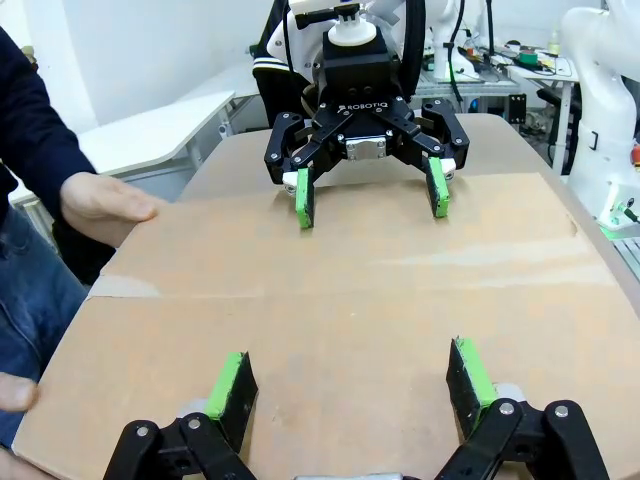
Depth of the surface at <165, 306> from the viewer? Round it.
Around 21 cm.

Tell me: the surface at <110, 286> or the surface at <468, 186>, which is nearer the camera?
Should be the surface at <110, 286>.

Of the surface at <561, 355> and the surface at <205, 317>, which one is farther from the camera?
the surface at <205, 317>

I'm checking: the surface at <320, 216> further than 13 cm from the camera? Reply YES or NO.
YES

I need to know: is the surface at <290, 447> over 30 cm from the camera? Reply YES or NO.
NO

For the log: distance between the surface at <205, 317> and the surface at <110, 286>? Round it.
That's roughly 9 cm.

